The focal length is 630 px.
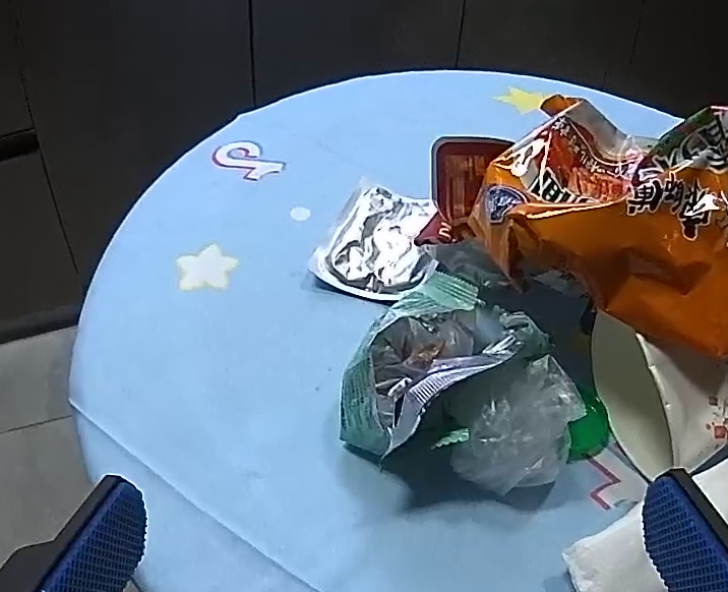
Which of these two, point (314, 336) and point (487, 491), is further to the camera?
point (314, 336)

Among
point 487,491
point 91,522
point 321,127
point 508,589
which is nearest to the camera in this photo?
point 91,522

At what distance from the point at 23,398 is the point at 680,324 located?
1.014 m

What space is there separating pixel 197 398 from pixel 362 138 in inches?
9.84

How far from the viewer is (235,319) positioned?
32.0cm

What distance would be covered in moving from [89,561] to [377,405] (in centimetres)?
16.0

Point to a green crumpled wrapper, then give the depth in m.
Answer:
(436, 382), 0.224 m

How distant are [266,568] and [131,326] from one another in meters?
0.152

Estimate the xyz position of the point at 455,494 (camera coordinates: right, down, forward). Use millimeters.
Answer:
(37, 83, 250)

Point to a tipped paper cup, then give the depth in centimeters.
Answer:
[678, 403], 24.1 centimeters

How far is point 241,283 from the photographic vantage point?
13.37 inches

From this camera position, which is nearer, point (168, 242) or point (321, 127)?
point (168, 242)

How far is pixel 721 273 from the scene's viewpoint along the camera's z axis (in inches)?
9.16

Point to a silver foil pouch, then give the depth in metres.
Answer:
(375, 249), 0.350 metres

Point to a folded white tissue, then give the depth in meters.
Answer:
(617, 558), 0.208 meters

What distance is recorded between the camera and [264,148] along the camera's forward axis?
1.447 ft

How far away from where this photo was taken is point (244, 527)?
0.234 metres

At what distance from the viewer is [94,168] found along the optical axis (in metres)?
0.875

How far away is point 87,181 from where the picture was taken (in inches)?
34.93

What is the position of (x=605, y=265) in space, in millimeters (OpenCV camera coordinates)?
(97, -12, 238)

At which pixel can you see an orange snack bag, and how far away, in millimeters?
(627,239), 234 millimeters

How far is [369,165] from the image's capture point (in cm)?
43.1

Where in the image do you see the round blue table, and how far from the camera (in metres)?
[232,543], 0.228 metres
